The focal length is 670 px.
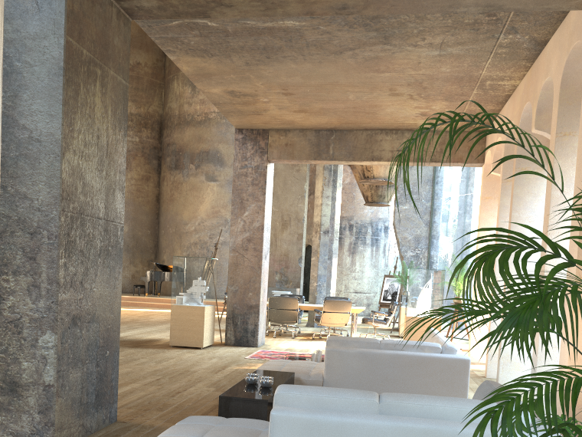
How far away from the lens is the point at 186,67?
885cm

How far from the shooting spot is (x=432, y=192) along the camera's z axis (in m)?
18.1

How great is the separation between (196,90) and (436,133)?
1637 centimetres

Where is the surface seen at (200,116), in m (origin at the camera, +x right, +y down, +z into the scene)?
(-3.48, -3.81, 26.45)

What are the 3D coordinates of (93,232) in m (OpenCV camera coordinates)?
(-1.45, 0.10, 4.92)

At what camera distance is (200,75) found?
9.18 metres

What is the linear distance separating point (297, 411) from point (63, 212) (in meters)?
2.23

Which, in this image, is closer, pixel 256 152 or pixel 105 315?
pixel 105 315

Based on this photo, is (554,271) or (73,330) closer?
(554,271)

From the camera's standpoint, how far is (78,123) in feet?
15.4

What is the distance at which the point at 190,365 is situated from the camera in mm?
9045

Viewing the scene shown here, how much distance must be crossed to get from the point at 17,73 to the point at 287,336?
10.8 m

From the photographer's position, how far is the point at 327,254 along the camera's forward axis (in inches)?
713

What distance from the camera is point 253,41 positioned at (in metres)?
7.86

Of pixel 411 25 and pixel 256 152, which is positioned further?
pixel 256 152

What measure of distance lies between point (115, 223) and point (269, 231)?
7.33 metres

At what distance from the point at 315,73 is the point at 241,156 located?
11.7 feet

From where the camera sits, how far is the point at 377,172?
53.4ft

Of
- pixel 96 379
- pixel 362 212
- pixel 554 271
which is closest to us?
pixel 554 271

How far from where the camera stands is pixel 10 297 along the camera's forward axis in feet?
14.5

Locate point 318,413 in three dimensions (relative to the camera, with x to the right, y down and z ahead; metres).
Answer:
(0.14, 0.93, 3.16)

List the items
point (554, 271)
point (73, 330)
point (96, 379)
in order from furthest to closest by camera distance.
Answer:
1. point (96, 379)
2. point (73, 330)
3. point (554, 271)

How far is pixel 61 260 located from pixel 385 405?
2415 mm
